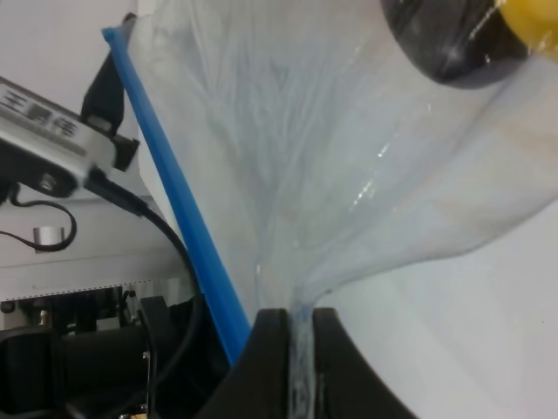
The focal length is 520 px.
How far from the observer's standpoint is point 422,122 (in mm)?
250

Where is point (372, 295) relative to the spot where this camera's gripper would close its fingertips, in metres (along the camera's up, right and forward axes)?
(-0.013, 0.046, 0.160)

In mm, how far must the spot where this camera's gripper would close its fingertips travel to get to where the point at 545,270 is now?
106

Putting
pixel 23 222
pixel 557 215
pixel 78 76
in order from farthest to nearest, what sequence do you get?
pixel 23 222, pixel 78 76, pixel 557 215

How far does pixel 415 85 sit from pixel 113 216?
1.491m

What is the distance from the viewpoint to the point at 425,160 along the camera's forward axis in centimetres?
24.7

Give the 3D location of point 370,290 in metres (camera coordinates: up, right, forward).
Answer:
(-0.041, 0.050, 0.282)

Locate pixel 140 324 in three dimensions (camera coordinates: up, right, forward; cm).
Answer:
(-13.7, -16.8, 65.1)

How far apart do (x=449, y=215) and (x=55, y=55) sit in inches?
28.46

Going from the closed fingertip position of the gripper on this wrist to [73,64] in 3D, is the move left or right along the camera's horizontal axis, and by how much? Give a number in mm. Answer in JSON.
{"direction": "left", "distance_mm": 312}

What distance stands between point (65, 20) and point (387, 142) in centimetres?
65.0

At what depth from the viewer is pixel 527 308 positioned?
18.6cm

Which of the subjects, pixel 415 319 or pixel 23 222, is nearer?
pixel 415 319

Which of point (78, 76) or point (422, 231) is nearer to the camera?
point (422, 231)

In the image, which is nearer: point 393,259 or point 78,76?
point 393,259

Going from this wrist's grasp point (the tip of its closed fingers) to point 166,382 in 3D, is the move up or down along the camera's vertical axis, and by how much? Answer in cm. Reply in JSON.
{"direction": "down", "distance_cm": 17.0}

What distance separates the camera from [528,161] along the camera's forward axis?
0.202m

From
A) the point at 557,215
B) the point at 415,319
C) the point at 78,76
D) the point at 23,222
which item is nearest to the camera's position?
the point at 557,215

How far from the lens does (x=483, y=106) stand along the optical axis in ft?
0.723

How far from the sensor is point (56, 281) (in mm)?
1726

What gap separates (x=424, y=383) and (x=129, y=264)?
163.3 cm

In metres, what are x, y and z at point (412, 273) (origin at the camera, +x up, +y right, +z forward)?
(-0.029, 0.065, 0.252)

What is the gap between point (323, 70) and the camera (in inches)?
12.38

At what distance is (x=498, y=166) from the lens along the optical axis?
21.4 cm

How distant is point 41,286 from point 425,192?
171.2cm

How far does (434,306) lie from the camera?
0.237m

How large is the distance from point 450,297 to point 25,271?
5.560 feet
